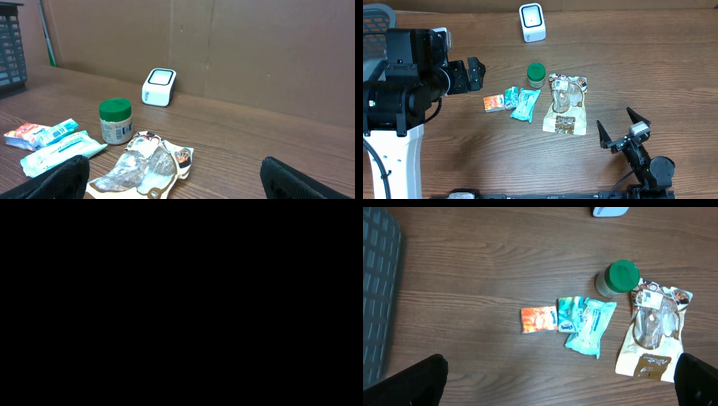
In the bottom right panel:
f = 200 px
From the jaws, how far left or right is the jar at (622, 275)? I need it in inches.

Right: 5.3 in

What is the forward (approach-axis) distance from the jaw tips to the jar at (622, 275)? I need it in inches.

12.1 in

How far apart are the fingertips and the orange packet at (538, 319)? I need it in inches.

12.7 in

